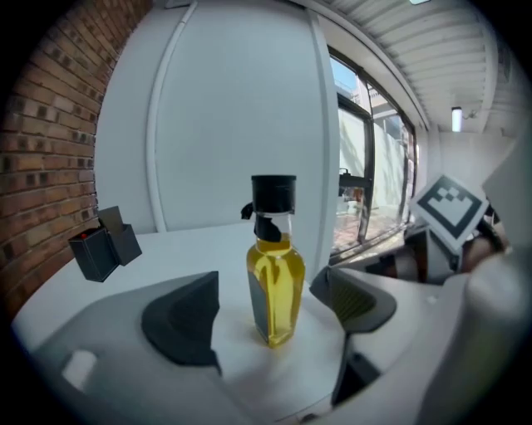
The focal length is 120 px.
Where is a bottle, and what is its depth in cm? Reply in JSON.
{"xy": [276, 267], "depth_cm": 8.8}
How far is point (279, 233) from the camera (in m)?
0.087
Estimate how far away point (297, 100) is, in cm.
51.8
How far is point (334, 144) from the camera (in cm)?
60.5
